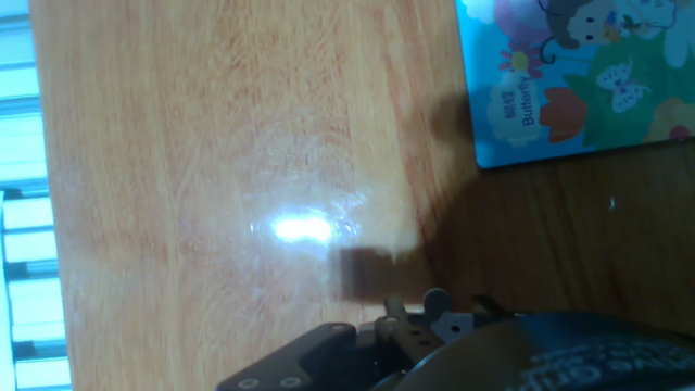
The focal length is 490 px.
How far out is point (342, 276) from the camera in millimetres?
269

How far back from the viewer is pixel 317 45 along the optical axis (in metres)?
0.264

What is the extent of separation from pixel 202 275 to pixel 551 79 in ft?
0.705

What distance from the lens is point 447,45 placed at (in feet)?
0.861

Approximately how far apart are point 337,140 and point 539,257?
12.6cm

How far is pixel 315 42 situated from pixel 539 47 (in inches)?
4.64

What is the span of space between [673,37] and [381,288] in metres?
0.202

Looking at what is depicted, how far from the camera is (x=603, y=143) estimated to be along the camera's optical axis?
0.259m

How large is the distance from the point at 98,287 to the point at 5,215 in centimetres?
6.6

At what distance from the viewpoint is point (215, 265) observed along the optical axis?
0.271 m

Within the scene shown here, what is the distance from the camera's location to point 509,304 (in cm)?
26.8

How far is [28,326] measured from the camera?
27.7cm

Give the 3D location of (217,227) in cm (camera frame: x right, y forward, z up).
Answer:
(-7.5, 27.0, -1.6)

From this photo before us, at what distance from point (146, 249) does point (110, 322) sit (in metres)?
0.045

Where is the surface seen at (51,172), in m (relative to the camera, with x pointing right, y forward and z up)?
(-0.166, 0.270, 0.014)

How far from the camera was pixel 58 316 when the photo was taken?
10.89 inches

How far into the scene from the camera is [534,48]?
25.9 cm

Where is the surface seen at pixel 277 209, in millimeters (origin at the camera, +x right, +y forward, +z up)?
(-42, 269, -6)
